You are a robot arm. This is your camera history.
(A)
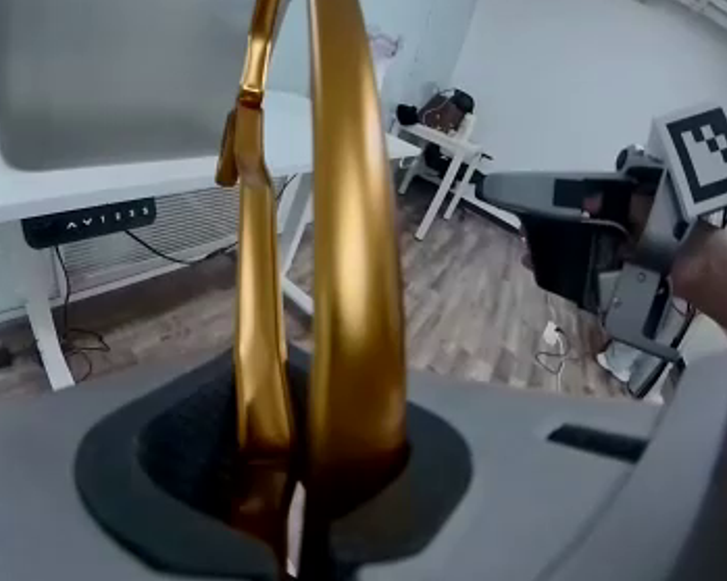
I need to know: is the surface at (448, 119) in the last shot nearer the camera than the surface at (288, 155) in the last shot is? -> nope
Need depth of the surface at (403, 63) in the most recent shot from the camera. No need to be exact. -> around 1.8 m
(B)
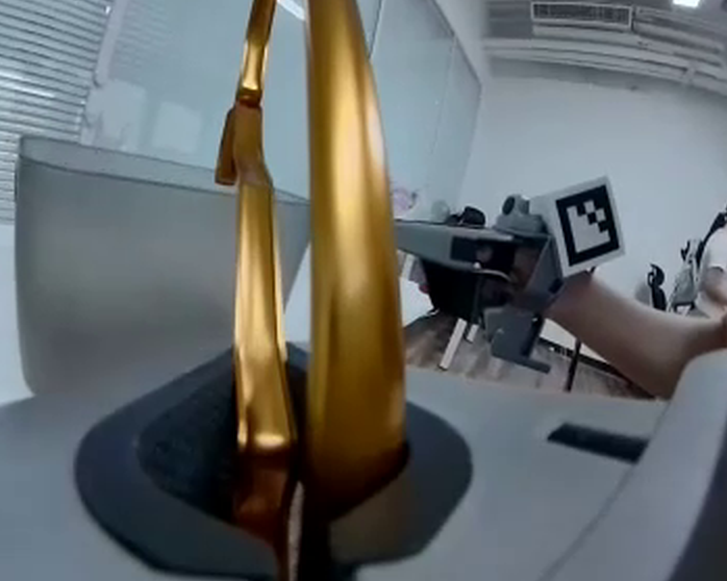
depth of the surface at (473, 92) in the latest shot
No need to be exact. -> around 2.7 m
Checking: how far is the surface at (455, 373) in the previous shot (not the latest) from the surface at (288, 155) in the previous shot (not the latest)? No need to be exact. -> around 1.3 m
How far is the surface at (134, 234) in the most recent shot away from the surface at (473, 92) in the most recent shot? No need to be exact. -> around 3.3 m
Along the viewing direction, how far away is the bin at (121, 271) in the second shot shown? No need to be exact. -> around 0.2 m
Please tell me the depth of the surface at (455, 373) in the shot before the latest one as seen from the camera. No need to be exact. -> around 1.5 m
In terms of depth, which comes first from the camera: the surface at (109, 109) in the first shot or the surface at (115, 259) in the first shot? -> the surface at (109, 109) in the first shot
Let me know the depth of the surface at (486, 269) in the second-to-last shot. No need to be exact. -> around 2.4 m
